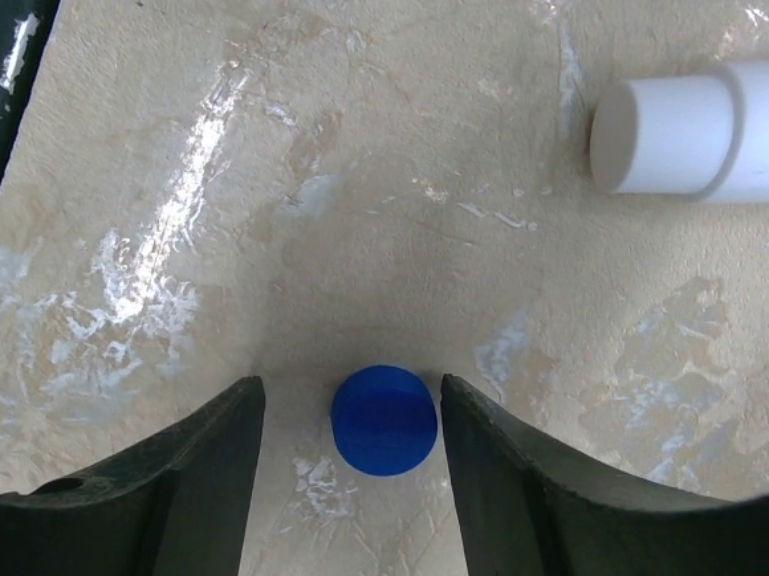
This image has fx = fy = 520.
The distance separating the white cap at 687,137 and the blue cap at 385,409 is roughly 94 mm.
The nearer to the camera, of the white cap at 687,137 and the blue cap at 385,409, is the white cap.
To grasp the blue cap at 385,409, the gripper must open about 29 mm.
